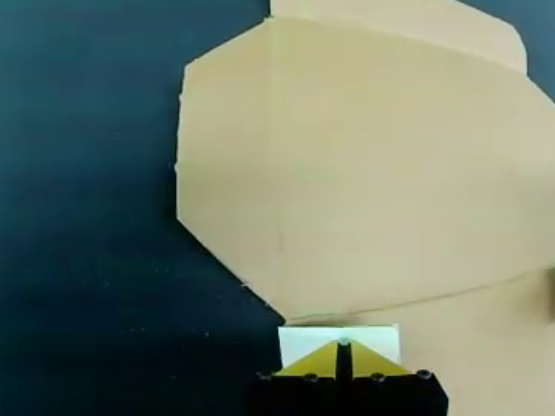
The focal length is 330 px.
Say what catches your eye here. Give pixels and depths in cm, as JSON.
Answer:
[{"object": "cardboard", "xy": [374, 170], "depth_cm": 13.3}]

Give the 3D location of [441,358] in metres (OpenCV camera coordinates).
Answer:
(0.070, 0.067, 0.121)

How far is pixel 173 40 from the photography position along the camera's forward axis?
135 millimetres

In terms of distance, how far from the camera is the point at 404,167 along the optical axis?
13.6 cm

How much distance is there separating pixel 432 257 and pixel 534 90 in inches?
6.27

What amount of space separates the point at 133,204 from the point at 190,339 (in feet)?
0.178

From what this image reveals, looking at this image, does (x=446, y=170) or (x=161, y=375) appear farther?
(x=446, y=170)

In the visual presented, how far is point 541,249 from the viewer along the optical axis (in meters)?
0.141

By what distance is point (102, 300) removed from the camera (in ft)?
0.358

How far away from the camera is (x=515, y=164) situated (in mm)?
149

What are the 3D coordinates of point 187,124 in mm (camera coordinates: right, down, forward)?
(-36, -32, 122)

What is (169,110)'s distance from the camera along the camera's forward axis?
128 mm

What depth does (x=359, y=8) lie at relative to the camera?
151mm

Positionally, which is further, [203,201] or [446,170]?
[446,170]

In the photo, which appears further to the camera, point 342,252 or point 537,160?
point 537,160

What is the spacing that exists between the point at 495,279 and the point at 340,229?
86 mm

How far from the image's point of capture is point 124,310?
110 mm

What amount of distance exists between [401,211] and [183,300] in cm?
9.5
